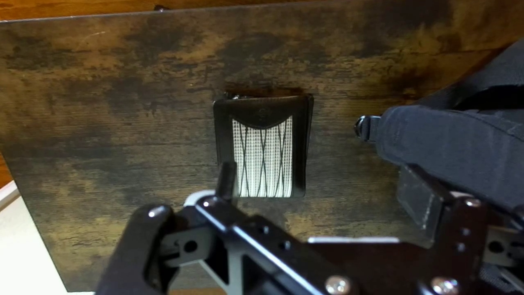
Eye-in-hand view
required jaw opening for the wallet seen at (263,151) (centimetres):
9.3
